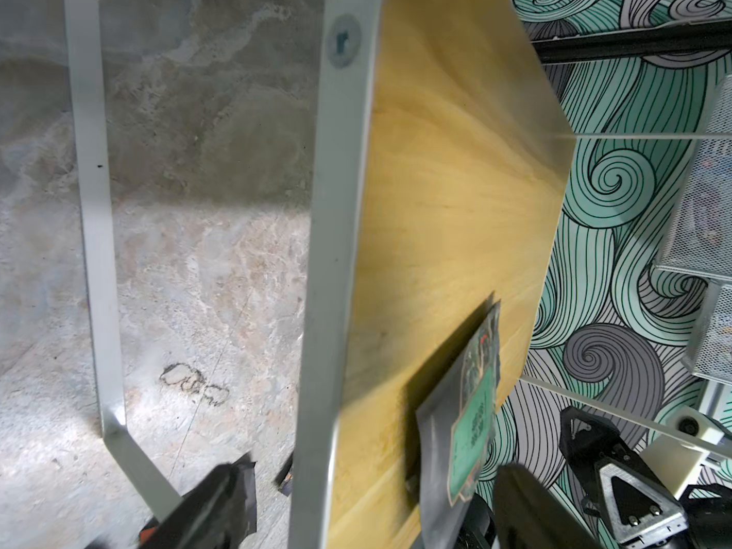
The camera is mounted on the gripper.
the shelf located at <443, 184> observed depth = 3.8 inches
viewer distance to point <191, 274> = 8.4 inches
point <724, 382> depth estimate = 21.1 inches
nearest pick (point <226, 147>, point <488, 68>) = point <488, 68>
point <257, 315> range from camera = 10.3 inches
measured distance the shelf located at <443, 184> to point <257, 315> = 7.9 inches
